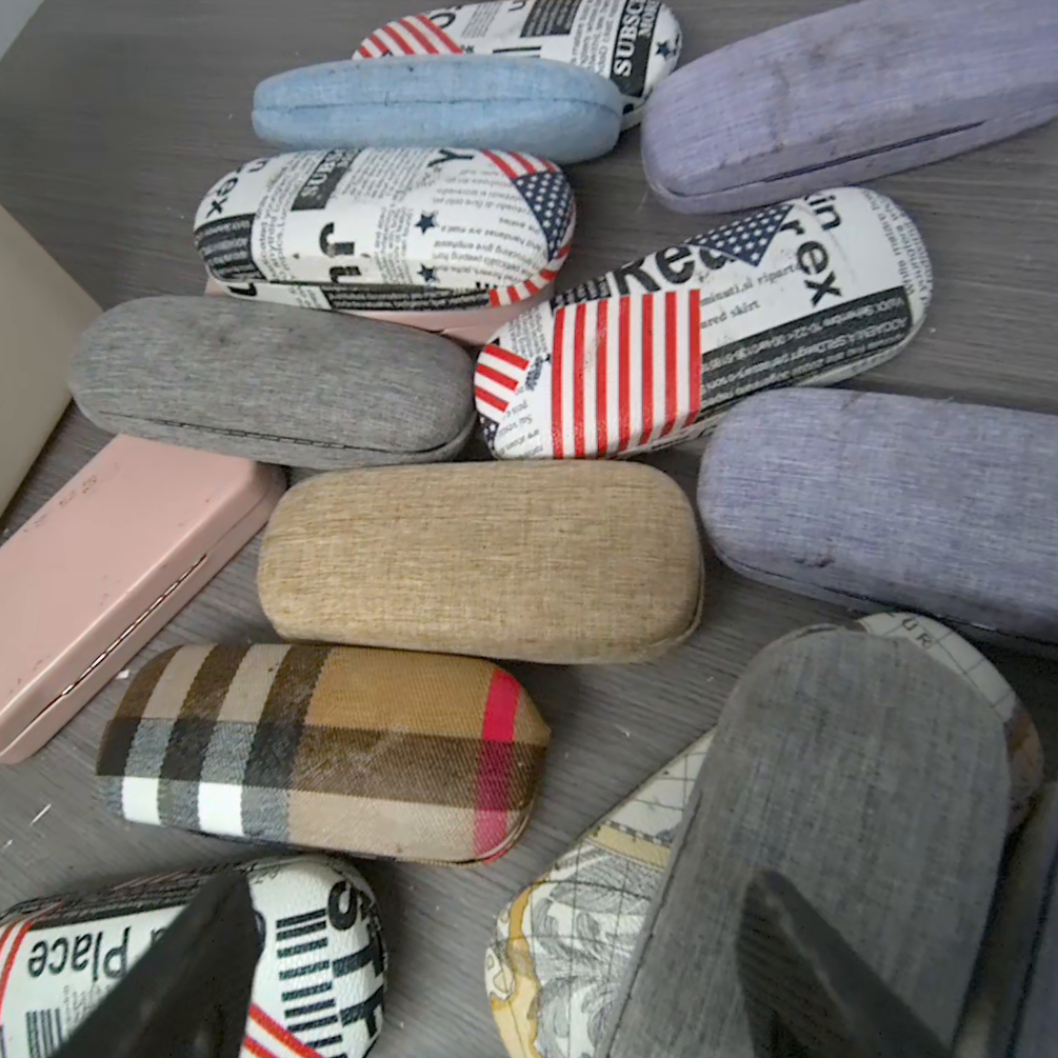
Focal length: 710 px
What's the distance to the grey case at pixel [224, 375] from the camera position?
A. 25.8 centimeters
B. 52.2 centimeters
A. 25.8 centimeters
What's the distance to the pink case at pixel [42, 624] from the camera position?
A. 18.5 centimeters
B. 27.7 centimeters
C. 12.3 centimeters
B. 27.7 centimeters
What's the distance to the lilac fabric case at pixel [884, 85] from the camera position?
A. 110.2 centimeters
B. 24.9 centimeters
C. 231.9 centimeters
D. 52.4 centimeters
B. 24.9 centimeters
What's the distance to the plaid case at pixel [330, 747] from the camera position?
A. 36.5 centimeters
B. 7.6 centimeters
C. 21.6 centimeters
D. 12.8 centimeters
C. 21.6 centimeters
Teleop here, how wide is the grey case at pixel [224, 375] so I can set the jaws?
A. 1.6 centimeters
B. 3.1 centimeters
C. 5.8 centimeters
C. 5.8 centimeters
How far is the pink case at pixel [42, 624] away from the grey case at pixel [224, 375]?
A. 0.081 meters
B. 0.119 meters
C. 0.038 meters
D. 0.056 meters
B. 0.119 meters
